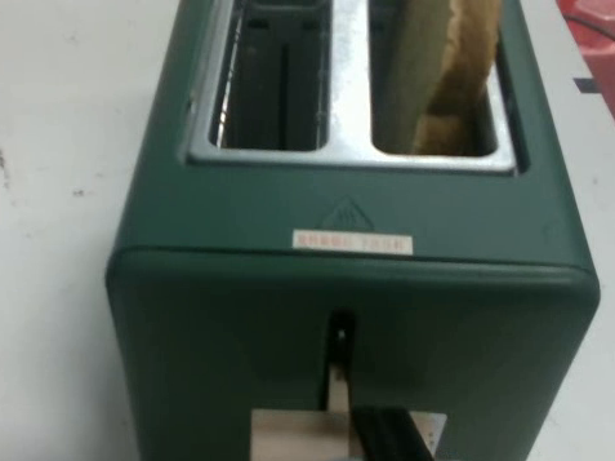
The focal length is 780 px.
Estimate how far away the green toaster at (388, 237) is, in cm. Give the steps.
Real span ≈ 12.3 cm
Opposite edges: (107, 269), (578, 217)
Apparent span = √((578 − 107)² + (269 − 217)²) = 474 px
Depth = focal length × real span ÷ apparent span = 780 × 12.3 ÷ 474 = 20.2 cm
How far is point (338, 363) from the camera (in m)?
0.216
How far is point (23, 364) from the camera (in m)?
0.366
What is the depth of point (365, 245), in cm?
19.7
